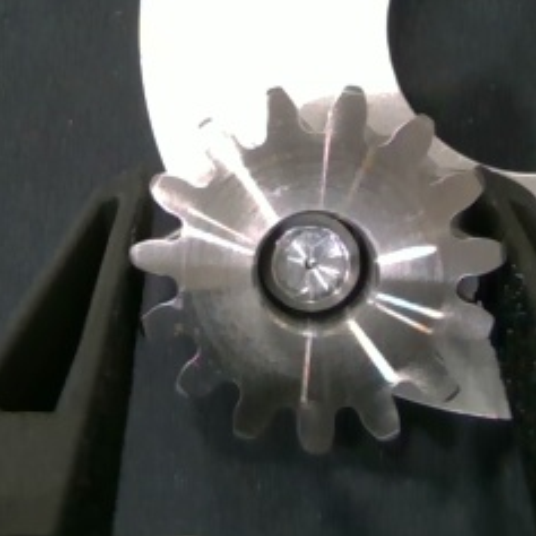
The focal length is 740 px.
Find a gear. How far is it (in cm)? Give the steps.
Pixel: (320, 256)
Edges: (198, 349), (474, 172)
Span in the image = sqrt((474 - 198)^2 + (349 - 172)^2) = 328 px
Real span ≈ 4.4 cm
Distance = focal length * real span / span in the image = 740 * 4.4 / 328 = 9.9 cm
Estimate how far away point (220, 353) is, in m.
0.098
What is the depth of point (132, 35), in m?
0.141
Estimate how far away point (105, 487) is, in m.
0.080
